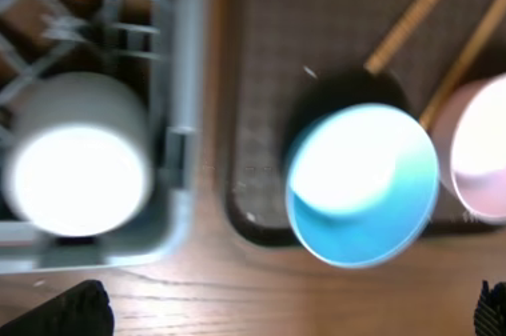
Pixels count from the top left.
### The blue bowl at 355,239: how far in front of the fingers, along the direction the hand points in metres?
0.208 m ahead.

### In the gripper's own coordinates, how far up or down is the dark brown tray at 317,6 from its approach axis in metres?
Go 0.030 m up.

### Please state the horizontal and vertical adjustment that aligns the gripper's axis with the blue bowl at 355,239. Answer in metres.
Move the gripper 0.051 m right and 0.139 m down.

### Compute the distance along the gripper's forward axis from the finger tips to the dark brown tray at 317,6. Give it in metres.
0.258 m along the approach axis.

